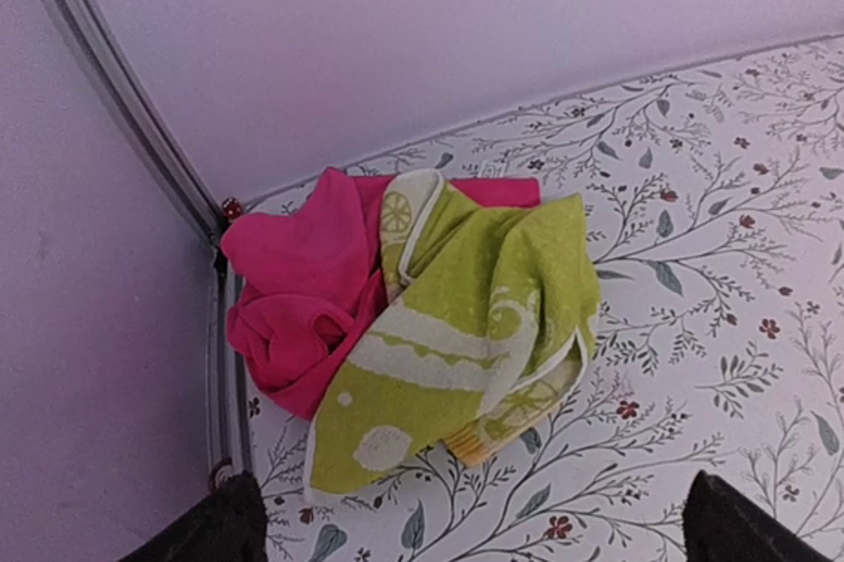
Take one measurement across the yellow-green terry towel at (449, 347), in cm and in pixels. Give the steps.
Actual size ≈ 13.7 cm
Edge pixels: (375, 323), (569, 387)
Size in pixels = √((569 − 375)² + (387 − 323)²) = 204 px
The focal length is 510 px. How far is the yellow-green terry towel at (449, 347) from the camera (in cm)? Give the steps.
Distance = focal length × actual size / size in pixels = 510 × 13.7 / 204 = 34.2 cm
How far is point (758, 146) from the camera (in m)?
0.448
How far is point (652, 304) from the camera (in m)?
0.363
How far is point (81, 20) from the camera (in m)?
0.313
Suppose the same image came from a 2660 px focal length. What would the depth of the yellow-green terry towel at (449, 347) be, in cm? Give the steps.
Distance = focal length × actual size / size in pixels = 2660 × 13.7 / 204 = 178.6 cm
